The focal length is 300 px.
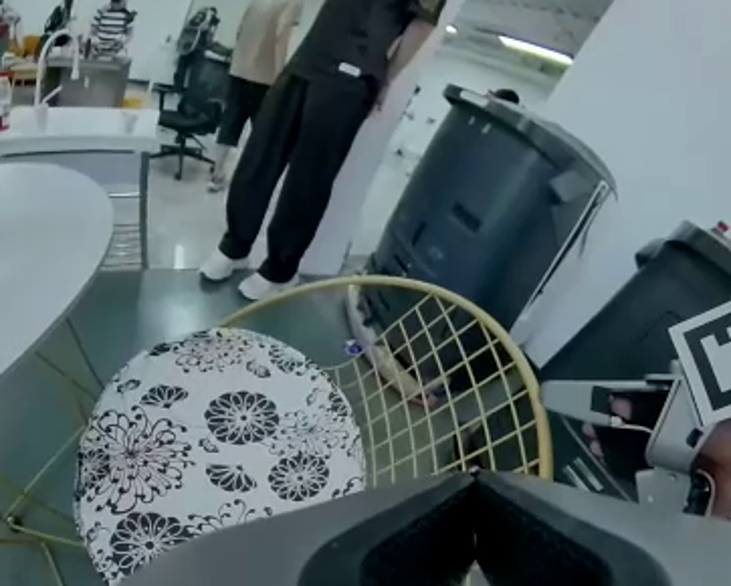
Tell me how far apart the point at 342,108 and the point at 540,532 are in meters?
1.16

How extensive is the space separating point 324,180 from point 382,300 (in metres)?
0.50

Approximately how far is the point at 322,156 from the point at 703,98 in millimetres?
1542

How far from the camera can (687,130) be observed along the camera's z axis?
2.278ft

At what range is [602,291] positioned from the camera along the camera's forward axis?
3.341 ft

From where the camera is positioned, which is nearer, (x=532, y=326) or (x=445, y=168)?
(x=445, y=168)

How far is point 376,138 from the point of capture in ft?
4.04

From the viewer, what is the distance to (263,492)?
0.37 metres

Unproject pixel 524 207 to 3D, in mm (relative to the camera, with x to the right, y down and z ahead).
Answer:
(422, -250, 752)

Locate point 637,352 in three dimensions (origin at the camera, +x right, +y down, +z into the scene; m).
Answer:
(0.571, 0.126, 0.471)

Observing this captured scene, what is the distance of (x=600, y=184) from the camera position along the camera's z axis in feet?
2.44

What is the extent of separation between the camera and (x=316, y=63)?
0.93 metres

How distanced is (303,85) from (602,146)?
1.24 metres

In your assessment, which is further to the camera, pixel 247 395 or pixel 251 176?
pixel 251 176

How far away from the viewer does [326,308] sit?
145.0cm

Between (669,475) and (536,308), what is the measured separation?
112.9cm

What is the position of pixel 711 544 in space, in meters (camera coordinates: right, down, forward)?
(0.066, 0.054, 0.023)

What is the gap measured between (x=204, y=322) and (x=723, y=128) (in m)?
2.16

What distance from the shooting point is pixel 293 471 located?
1.337 ft

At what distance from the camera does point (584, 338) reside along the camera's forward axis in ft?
2.02

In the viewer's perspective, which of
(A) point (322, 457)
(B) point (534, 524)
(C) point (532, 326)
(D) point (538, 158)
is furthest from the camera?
(C) point (532, 326)

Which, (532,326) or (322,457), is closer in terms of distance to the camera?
(322,457)

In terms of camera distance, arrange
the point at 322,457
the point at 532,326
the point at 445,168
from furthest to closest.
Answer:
the point at 532,326
the point at 445,168
the point at 322,457
